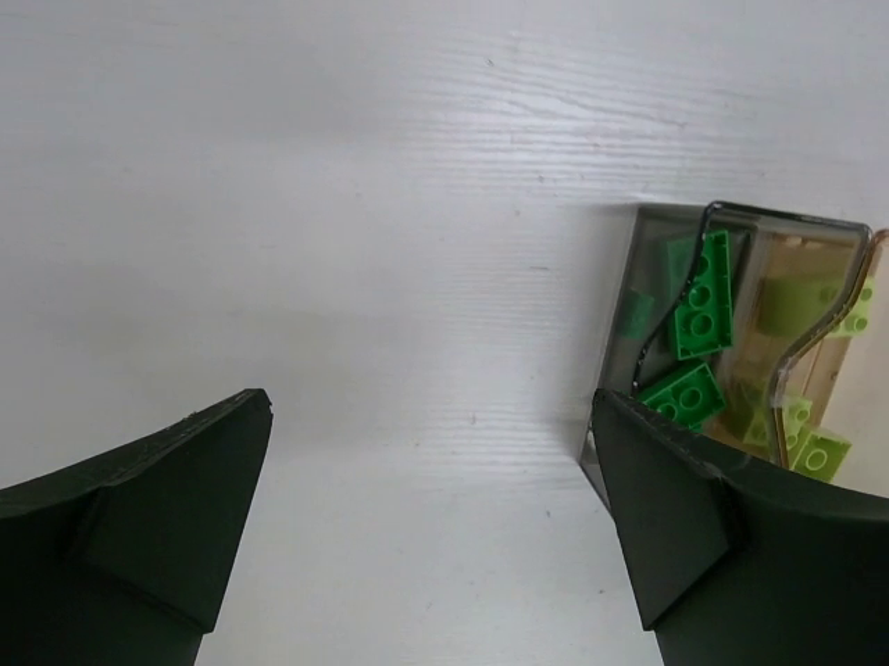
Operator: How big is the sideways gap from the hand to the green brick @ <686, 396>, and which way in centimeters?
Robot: right 13.7cm
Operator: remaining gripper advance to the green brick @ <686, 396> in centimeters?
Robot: approximately 8.2cm
